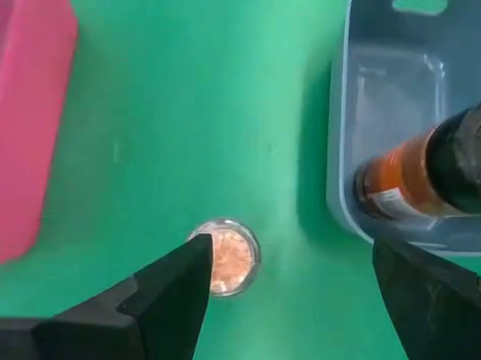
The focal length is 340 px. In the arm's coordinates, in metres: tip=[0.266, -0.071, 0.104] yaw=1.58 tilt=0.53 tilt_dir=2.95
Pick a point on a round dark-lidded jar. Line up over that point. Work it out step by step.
Round dark-lidded jar: pixel (457, 164)
Spot straight below the gripper: (259, 247)
Error right in the picture ~ 0.064 m
Error up in the picture ~ 0.030 m
Picture right, in the arm's axes = (cos(yaw), sin(yaw)) = (cos(1.58), sin(1.58)) = (-0.009, 1.000)
Picture up, in the arm's axes = (-sin(yaw), cos(yaw)) = (-1.000, -0.009)
Move = error right * picture right + error up * picture up = 0.064 * (-0.009, 1.000) + 0.030 * (-1.000, -0.009) = (-0.031, 0.064) m
Goal = tip + move = (0.266, -0.071) + (-0.031, 0.064) = (0.235, -0.007) m
Distance to move = sqrt((-0.031)**2 + 0.064**2) = 0.071 m
Lined up before the move (within 0.02 m)? 0.071 >= 0.02, so no
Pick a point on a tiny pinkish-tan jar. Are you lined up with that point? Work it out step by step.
Tiny pinkish-tan jar: pixel (227, 256)
Spot straight below the gripper: (259, 247)
Error right in the picture ~ -0.022 m
Error up in the picture ~ -0.005 m
Picture right, in the arm's axes = (cos(yaw), sin(yaw)) = (cos(1.58), sin(1.58)) = (-0.009, 1.000)
Picture up, in the arm's axes = (-sin(yaw), cos(yaw)) = (-1.000, -0.009)
Move = error right * picture right + error up * picture up = -0.022 * (-0.009, 1.000) + (-0.005) * (-1.000, -0.009) = (0.005, -0.022) m
Goal = tip + move = (0.266, -0.071) + (0.005, -0.022) = (0.271, -0.093) m
Distance to move = sqrt(0.005**2 + (-0.022)**2) = 0.023 m
Lined up (within 0.02 m)? 0.023 >= 0.02, so no
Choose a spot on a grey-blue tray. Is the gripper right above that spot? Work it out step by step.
Grey-blue tray: pixel (364, 123)
Spot straight below the gripper: (259, 247)
Error right in the picture ~ 0.073 m
Error up in the picture ~ 0.085 m
Picture right, in the arm's axes = (cos(yaw), sin(yaw)) = (cos(1.58), sin(1.58)) = (-0.009, 1.000)
Picture up, in the arm's axes = (-sin(yaw), cos(yaw)) = (-1.000, -0.009)
Move = error right * picture right + error up * picture up = 0.073 * (-0.009, 1.000) + 0.085 * (-1.000, -0.009) = (-0.086, 0.072) m
Goal = tip + move = (0.266, -0.071) + (-0.086, 0.072) = (0.180, 0.001) m
Distance to move = sqrt((-0.086)**2 + 0.072**2) = 0.112 m
Lined up (within 0.02 m)? 0.112 >= 0.02, so no
